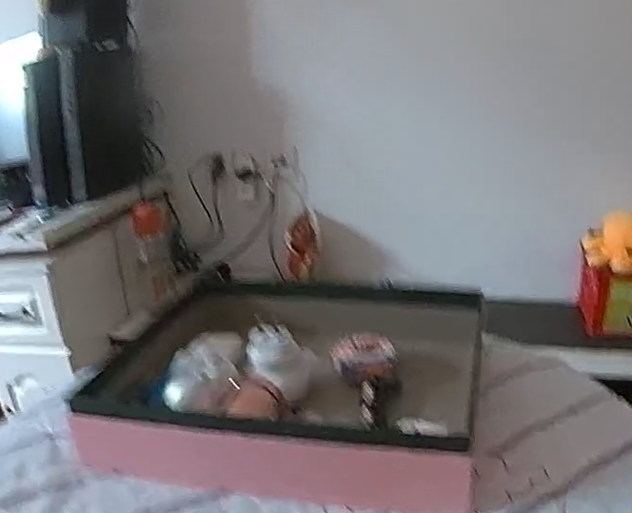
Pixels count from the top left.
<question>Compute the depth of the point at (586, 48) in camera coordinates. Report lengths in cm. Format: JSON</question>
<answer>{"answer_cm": 123.0}</answer>
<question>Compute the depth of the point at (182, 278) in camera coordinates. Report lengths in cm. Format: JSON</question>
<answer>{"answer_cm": 151.2}</answer>
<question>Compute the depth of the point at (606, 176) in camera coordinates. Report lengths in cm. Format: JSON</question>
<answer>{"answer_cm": 129.7}</answer>
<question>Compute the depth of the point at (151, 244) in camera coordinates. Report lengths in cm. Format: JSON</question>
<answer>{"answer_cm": 133.5}</answer>
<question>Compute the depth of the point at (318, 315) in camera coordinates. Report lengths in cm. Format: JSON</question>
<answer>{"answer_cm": 55.8}</answer>
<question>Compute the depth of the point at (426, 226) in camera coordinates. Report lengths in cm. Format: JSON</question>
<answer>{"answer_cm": 144.9}</answer>
